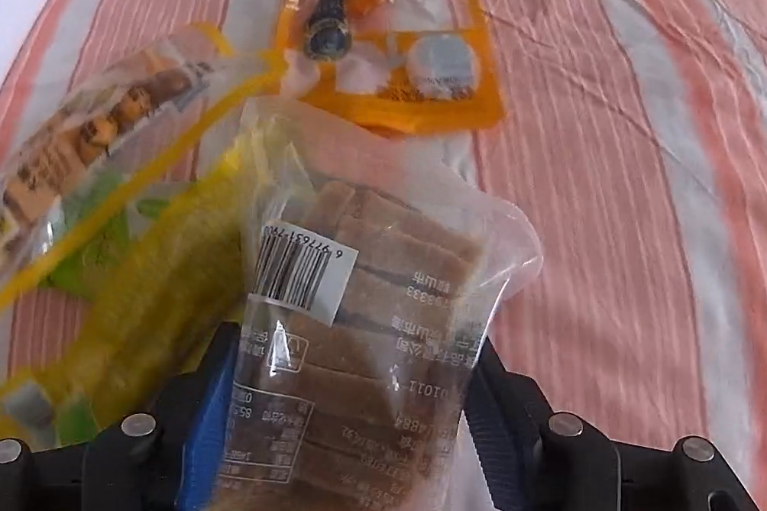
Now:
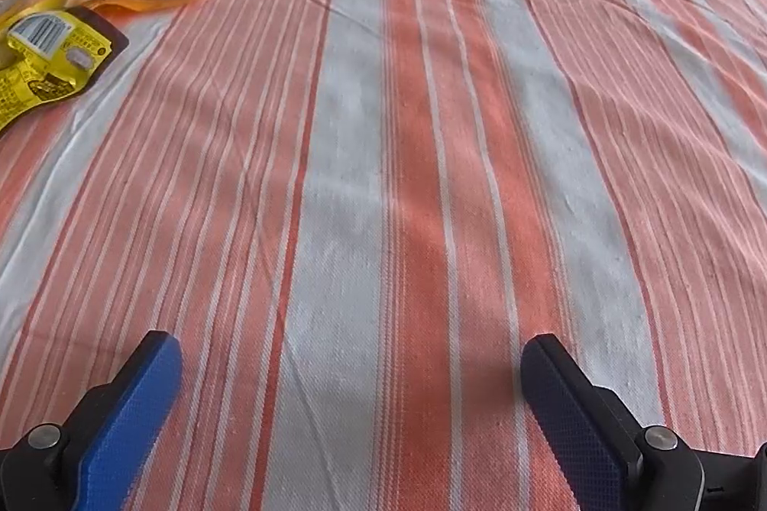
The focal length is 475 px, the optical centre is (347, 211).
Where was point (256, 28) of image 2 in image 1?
[601, 187]
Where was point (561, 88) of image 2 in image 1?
out of view
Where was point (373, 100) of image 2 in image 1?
[734, 308]
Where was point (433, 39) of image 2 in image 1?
[753, 200]
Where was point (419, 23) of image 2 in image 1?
[736, 170]
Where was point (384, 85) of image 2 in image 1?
[737, 284]
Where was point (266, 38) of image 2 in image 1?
[621, 209]
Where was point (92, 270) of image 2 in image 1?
out of view
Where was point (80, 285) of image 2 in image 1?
out of view
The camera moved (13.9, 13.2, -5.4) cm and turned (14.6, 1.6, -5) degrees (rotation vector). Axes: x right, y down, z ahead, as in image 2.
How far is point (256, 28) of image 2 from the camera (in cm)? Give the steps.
In image 1: (601, 187)
Lens distortion: too large to triangulate
Depth ≈ 22.0 cm
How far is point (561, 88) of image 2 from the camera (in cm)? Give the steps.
In image 1: out of view, so can't triangulate
Depth ≈ 19.0 cm
